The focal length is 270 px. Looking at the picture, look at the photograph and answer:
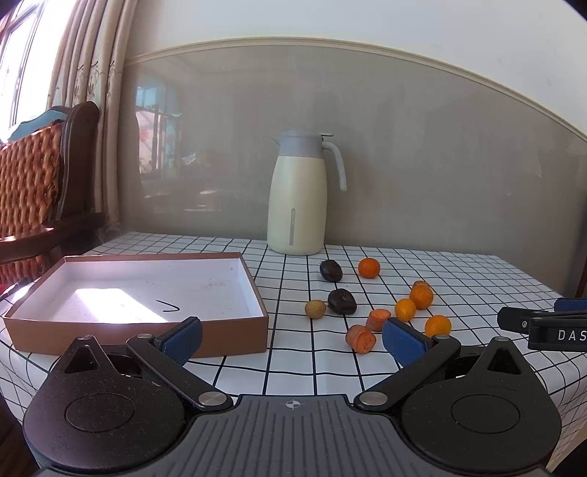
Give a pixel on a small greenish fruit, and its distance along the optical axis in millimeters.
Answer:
[315,309], 351 millimeters

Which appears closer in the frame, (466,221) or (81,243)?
(81,243)

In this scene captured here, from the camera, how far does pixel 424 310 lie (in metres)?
0.390

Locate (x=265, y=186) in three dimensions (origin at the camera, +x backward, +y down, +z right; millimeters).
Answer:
(-698, -174, -72)

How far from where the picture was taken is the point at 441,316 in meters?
0.309

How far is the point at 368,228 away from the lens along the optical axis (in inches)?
28.31

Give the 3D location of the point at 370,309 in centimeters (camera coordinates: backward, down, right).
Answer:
(-39.2, 8.3, 11.4)

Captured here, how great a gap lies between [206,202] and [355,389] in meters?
0.626

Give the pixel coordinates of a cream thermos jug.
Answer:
(297, 193)

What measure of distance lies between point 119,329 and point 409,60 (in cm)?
86.0

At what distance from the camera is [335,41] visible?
0.570 meters

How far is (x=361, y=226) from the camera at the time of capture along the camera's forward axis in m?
0.718

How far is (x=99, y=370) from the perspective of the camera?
6.1cm

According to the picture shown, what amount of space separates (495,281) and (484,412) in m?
0.624

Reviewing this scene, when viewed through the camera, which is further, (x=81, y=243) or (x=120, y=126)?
(x=120, y=126)

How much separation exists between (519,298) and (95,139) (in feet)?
3.759

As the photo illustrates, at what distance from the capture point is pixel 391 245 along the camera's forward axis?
729 mm

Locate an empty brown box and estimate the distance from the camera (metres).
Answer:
(227, 334), 0.262 metres

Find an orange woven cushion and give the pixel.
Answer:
[30,190]

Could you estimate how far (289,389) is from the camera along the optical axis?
0.763 feet
